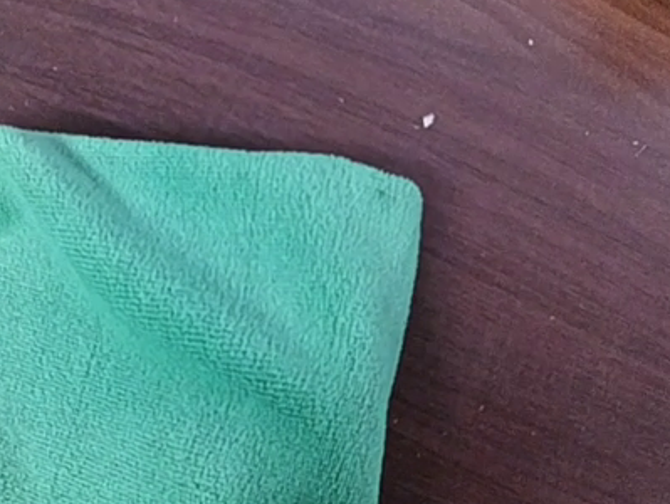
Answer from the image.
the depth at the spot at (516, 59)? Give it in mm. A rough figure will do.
~179 mm.
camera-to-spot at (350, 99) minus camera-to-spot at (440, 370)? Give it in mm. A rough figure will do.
~25 mm.
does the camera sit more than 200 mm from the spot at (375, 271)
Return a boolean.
False
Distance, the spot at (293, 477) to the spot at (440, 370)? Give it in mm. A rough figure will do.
~50 mm.
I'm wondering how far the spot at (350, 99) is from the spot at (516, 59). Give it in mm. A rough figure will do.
~60 mm.
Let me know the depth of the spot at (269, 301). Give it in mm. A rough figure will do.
~127 mm.
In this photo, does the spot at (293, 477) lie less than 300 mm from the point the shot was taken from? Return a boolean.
True
